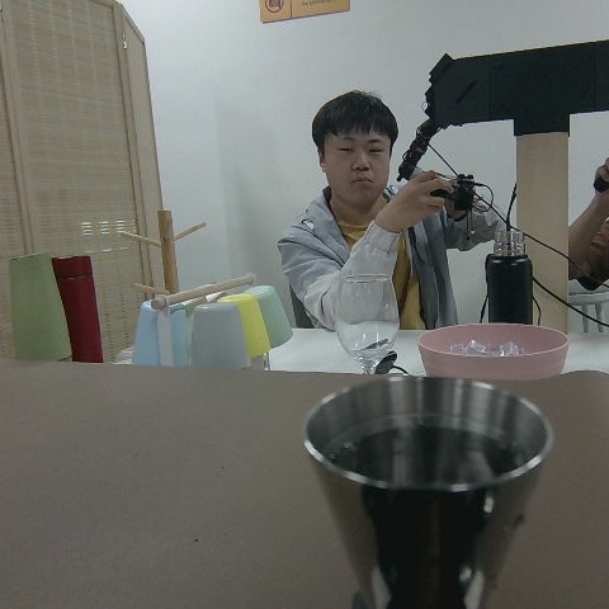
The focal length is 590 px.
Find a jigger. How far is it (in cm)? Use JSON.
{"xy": [415, 500], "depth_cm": 16.4}
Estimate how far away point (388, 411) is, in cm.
23.7
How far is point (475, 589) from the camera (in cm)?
18.8
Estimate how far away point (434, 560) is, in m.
0.17
